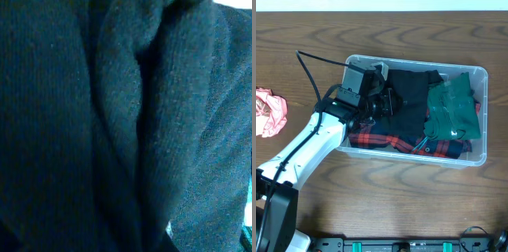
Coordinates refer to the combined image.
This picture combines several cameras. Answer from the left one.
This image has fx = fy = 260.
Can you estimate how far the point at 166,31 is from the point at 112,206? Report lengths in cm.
5.1 cm
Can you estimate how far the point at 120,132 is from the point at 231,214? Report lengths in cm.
8.4 cm
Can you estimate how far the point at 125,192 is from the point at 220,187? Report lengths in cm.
6.4 cm
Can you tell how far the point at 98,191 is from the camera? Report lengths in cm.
6.7 cm
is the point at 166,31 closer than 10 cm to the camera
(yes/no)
Yes
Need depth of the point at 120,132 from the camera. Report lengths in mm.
70 mm
